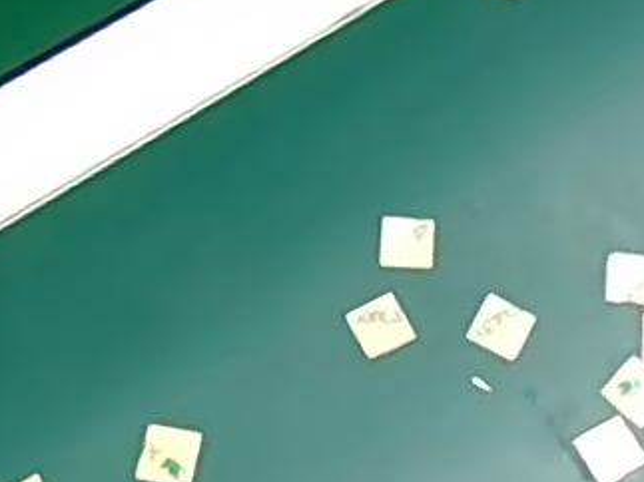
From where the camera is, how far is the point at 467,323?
34.9 cm

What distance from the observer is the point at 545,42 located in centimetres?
38.4

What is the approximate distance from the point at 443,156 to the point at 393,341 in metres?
0.060

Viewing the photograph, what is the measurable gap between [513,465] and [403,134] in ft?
0.346

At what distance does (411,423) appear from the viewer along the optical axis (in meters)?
0.340

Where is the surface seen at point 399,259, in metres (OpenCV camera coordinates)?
(0.023, 0.006, 0.358)

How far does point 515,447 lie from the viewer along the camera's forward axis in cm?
33.6

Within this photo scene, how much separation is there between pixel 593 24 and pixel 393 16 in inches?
2.53

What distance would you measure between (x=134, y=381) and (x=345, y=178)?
8.5cm

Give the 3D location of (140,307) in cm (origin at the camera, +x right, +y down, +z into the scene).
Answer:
(-5.2, 1.9, 35.4)

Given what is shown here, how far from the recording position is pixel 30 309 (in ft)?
1.160

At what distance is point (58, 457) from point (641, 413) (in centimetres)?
16.2

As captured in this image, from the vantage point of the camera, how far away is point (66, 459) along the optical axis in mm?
340

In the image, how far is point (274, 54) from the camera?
39.0 centimetres

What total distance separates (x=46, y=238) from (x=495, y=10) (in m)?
0.156

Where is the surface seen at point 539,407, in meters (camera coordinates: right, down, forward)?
(0.061, 0.047, 0.340)

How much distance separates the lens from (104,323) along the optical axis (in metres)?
0.352

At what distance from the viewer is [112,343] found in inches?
13.80
